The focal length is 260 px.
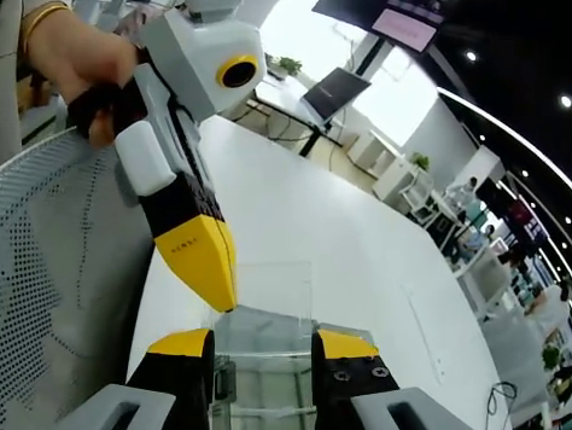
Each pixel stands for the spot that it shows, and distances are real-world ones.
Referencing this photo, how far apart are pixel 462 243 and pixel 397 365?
382.3 cm

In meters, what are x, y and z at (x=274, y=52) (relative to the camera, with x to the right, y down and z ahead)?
(-0.148, -2.920, 3.927)

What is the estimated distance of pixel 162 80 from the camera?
0.116 metres

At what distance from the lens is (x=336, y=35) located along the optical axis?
3.797 metres

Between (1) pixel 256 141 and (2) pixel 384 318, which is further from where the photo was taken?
(1) pixel 256 141

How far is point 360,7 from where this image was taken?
2.312ft

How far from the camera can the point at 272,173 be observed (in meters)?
0.617

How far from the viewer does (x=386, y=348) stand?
383mm

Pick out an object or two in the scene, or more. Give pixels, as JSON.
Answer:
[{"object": "clear sheet", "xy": [269, 291]}]

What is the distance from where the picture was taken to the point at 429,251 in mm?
975

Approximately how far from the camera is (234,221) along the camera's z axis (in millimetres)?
405

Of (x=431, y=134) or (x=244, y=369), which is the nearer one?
(x=244, y=369)

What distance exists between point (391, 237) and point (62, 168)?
844 millimetres

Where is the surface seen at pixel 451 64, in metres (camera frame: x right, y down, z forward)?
(3.223, -2.824, 3.458)

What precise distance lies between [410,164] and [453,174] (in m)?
2.926

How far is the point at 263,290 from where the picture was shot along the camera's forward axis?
0.405ft

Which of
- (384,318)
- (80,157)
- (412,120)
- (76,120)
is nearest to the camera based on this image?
(76,120)

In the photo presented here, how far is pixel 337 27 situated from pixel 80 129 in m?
5.051
